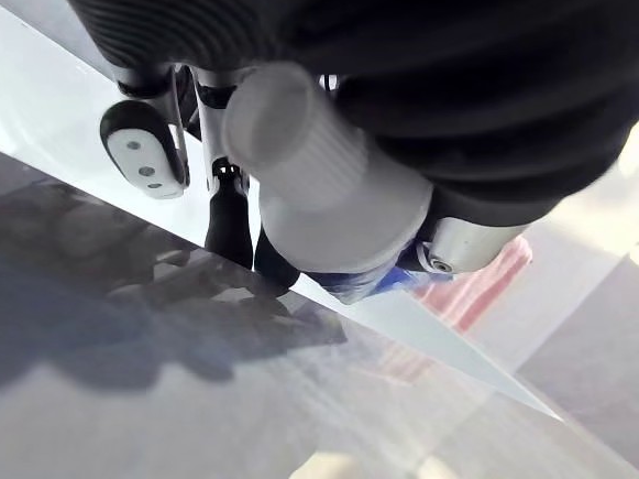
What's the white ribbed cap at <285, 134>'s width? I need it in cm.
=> 2.0 centimetres
